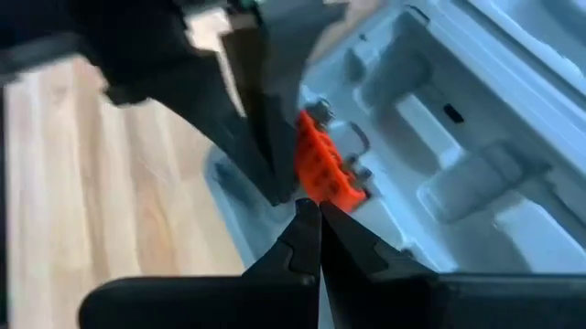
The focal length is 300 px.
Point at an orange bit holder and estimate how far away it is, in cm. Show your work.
Location: (326, 181)
Edge pixels: (299, 178), (338, 153)
Size in the image = sqrt((338 - 299)^2 + (178 - 153)^2) = 46 px
Actual size ≈ 1.9 cm
Distance from the camera = focal length * actual size / size in the image = 300 * 1.9 / 46 = 12.4 cm
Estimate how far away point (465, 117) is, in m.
0.117
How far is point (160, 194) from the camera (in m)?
0.187
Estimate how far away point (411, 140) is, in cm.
12.3
